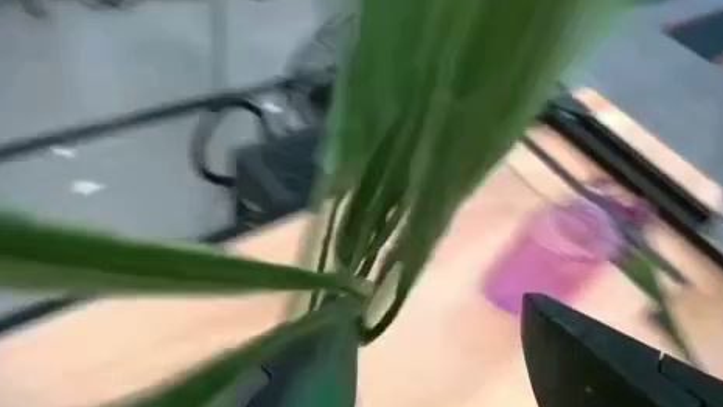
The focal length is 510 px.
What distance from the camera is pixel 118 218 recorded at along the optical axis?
143.5 cm

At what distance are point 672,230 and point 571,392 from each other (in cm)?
71.8

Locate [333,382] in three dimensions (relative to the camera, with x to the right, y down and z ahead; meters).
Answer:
(-0.004, 0.028, 0.079)

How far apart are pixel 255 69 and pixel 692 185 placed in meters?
1.736

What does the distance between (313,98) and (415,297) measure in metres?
1.370

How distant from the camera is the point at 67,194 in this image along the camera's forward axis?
1455 mm

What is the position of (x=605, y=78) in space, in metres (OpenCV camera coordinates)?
(1.372, -0.703, 2.770)

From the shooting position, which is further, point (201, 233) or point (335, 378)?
point (201, 233)

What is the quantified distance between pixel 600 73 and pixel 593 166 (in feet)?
7.843

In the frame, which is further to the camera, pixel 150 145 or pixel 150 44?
pixel 150 44

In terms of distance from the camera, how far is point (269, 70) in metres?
2.121

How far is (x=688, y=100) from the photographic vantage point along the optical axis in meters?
2.809

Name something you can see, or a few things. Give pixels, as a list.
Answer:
- green stems (373, 233)

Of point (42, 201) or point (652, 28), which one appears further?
point (652, 28)

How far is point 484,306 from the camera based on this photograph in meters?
0.335

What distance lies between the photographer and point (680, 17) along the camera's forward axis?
357.6cm

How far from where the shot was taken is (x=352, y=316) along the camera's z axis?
0.309 feet

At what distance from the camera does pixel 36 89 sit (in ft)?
5.749
